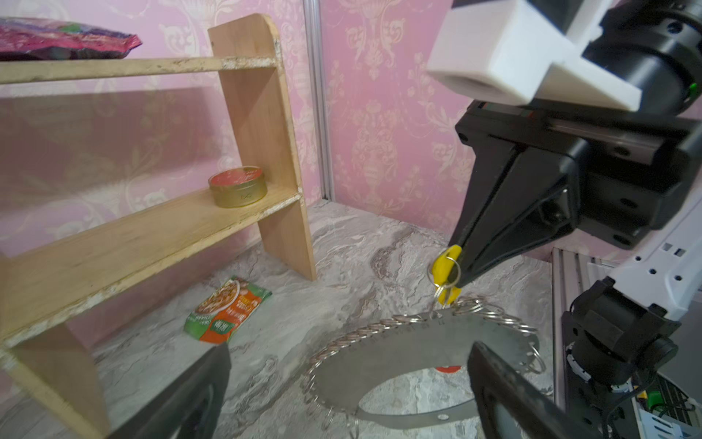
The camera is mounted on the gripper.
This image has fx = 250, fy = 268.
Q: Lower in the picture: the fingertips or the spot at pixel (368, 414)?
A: the spot at pixel (368, 414)
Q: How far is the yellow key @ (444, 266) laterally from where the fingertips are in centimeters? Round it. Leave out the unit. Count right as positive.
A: 6
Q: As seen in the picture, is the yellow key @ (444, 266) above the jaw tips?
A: yes
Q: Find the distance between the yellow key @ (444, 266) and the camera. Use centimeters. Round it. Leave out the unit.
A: 14
